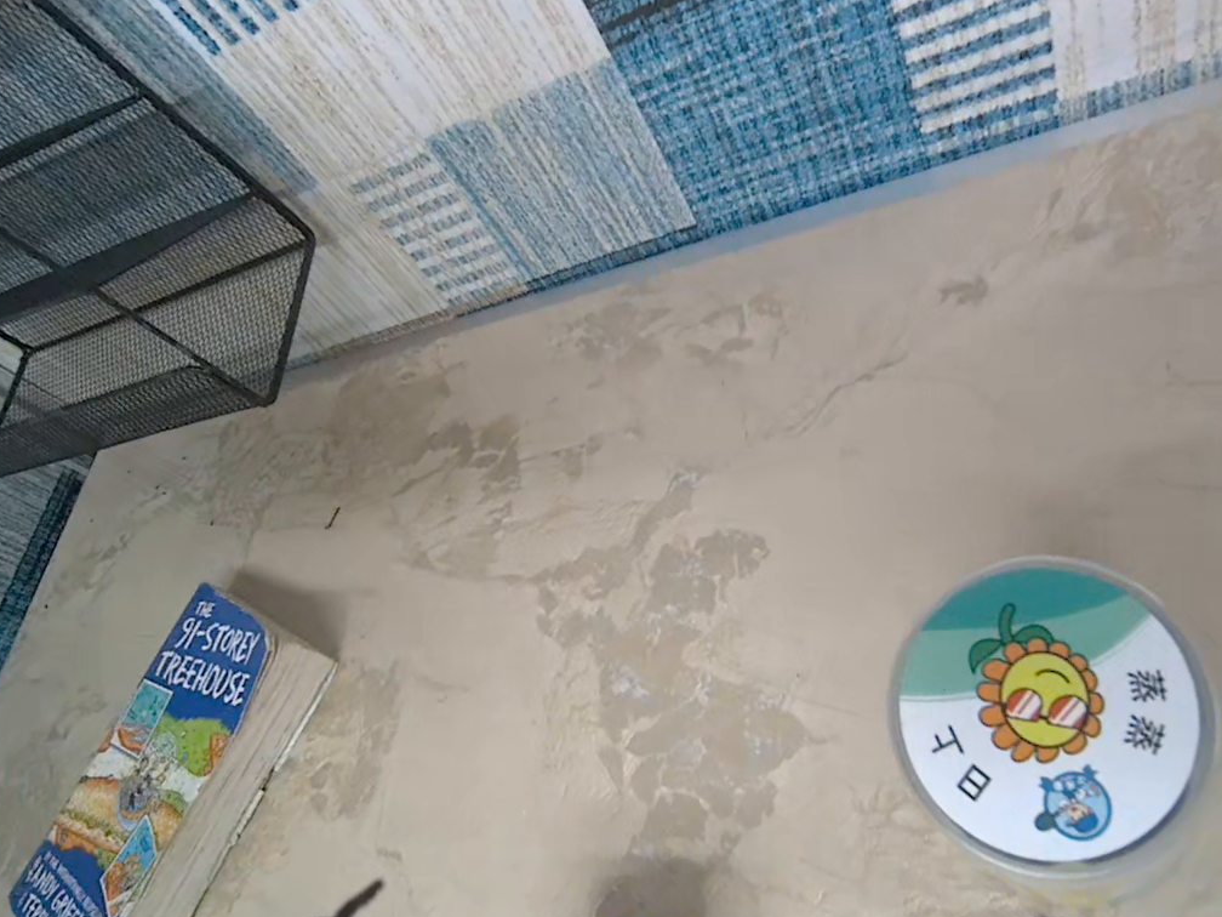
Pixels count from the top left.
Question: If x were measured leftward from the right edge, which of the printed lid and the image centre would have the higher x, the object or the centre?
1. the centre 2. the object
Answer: 1. the centre

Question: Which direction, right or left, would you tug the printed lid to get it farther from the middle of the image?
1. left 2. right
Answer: 2. right

